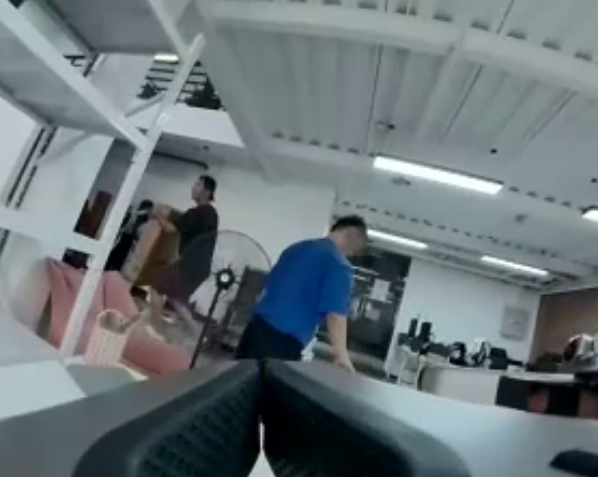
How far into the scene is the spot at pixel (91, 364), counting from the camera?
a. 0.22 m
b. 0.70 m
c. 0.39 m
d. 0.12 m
b

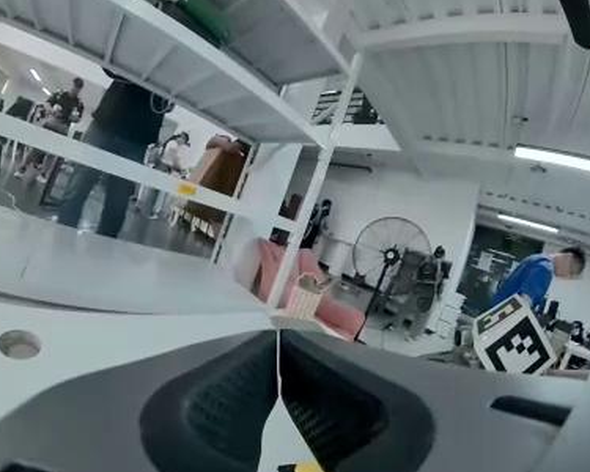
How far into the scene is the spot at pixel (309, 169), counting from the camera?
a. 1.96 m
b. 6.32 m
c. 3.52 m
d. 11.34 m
b

